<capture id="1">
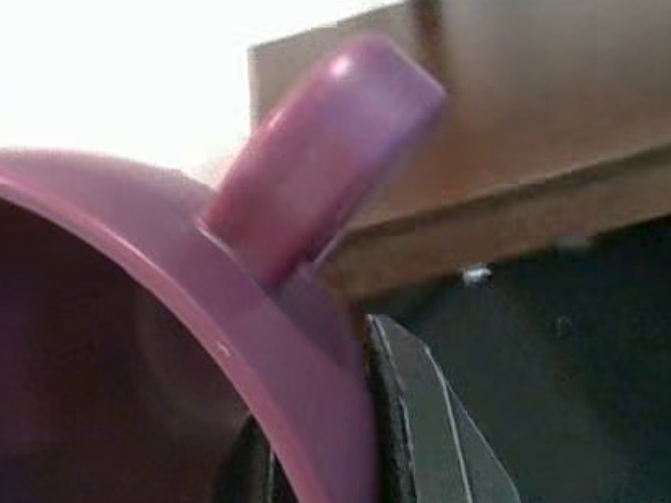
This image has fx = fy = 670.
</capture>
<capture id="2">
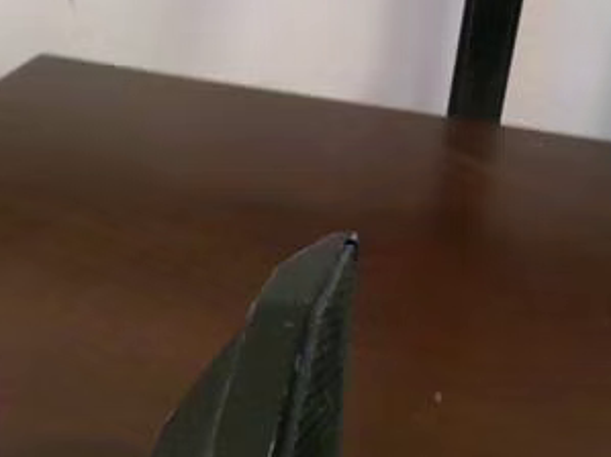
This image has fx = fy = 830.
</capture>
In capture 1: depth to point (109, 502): 11.2 cm.
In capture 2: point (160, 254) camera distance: 39.8 cm.
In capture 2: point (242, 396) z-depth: 8.0 cm.
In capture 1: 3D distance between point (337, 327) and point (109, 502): 6.3 cm.
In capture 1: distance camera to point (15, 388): 10.6 cm.
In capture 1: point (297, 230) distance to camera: 6.4 cm.
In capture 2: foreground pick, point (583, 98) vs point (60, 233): Point (60, 233).
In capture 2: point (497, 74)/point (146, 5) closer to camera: Point (497, 74).
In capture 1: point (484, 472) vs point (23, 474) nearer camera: Point (484, 472).
